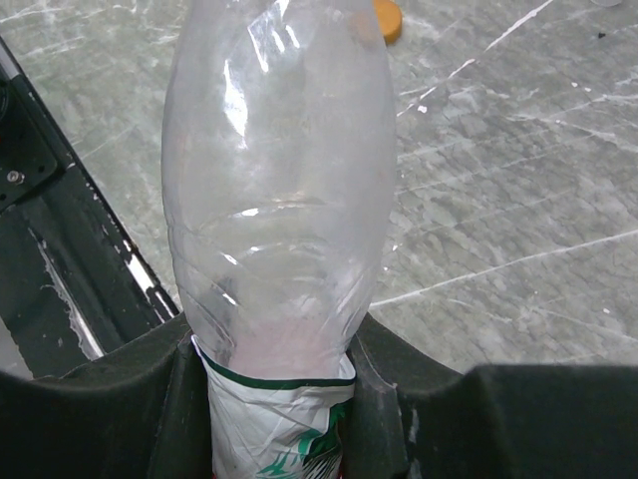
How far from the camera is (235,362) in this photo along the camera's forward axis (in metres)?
0.088

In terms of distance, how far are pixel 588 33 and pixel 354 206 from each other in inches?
15.10

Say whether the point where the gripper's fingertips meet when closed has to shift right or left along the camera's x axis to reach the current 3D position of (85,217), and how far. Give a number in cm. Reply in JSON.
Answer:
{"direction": "left", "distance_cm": 18.6}

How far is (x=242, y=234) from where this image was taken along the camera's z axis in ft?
0.294

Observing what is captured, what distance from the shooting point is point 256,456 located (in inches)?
3.50

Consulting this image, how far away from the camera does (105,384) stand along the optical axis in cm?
5.9

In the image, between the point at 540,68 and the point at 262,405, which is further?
the point at 540,68

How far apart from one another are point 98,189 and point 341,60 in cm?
34.0

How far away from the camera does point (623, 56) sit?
1.178 feet

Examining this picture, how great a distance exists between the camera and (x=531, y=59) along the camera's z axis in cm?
36.3

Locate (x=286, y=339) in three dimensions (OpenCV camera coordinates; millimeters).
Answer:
(-7, 20, 86)

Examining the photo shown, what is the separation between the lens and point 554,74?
359 mm

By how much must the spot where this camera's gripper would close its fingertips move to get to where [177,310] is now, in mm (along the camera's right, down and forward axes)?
(-98, 38, 187)

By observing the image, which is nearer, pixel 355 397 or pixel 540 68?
pixel 355 397

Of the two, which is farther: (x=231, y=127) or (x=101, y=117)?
(x=101, y=117)

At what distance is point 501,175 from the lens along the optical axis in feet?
1.127

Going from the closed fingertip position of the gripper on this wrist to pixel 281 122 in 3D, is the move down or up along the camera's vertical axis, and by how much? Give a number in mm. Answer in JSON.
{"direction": "up", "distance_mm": 41}

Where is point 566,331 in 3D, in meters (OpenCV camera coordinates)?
(0.176, 0.066, 0.316)

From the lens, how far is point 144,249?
1.143ft

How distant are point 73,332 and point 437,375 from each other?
341mm

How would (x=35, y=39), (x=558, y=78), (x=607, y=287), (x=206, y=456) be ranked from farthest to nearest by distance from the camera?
1. (x=35, y=39)
2. (x=558, y=78)
3. (x=607, y=287)
4. (x=206, y=456)

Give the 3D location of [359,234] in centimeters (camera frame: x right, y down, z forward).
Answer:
(0.9, -0.1, 9.5)

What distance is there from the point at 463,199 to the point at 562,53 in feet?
0.501

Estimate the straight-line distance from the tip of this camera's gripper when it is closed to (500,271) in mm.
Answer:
232

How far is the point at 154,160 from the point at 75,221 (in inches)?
3.31

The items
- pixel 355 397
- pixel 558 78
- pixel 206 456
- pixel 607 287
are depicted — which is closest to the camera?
pixel 355 397

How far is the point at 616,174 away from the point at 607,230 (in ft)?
0.149
